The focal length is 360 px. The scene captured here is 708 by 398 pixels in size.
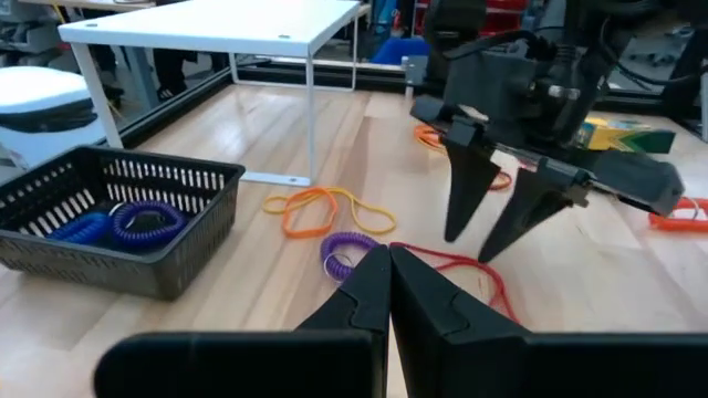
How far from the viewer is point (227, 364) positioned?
0.035 meters

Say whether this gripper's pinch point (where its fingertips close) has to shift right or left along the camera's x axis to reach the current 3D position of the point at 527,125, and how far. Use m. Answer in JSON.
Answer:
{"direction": "right", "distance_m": 0.096}

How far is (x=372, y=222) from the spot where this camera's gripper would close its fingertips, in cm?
20.9

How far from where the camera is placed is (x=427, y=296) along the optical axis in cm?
7.2

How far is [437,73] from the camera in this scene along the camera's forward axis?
59.6cm

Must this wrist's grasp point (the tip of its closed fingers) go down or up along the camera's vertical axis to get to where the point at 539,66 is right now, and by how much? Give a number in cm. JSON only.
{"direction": "up", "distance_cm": 8.9}

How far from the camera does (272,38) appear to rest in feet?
0.948

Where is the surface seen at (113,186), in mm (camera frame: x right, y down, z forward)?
(-213, -14, 311)

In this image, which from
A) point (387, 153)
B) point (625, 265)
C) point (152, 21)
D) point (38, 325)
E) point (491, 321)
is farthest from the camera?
point (387, 153)

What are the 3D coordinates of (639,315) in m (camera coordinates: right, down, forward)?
(0.193, 0.078, 0.242)

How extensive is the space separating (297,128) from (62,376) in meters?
0.355

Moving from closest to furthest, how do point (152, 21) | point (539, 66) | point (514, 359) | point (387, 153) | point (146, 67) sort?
1. point (514, 359)
2. point (539, 66)
3. point (152, 21)
4. point (387, 153)
5. point (146, 67)

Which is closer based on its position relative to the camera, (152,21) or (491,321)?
(491,321)

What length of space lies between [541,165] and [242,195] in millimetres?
258

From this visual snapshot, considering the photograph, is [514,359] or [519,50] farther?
[519,50]

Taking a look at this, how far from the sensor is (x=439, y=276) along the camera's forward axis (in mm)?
82

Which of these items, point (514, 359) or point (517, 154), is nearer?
point (514, 359)

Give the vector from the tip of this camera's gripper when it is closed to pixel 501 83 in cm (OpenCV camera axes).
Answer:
(6.9, -8.4, 8.5)

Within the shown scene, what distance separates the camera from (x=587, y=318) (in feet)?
0.784

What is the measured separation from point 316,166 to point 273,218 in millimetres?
100

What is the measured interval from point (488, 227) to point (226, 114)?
1.280 feet

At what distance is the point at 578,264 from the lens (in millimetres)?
283

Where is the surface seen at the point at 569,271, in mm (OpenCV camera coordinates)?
(164, 54, 275)

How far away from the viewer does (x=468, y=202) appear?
27.3cm

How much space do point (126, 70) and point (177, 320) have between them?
121.28 inches

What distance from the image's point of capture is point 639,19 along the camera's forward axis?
18.8 centimetres

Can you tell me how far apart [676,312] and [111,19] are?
527 mm
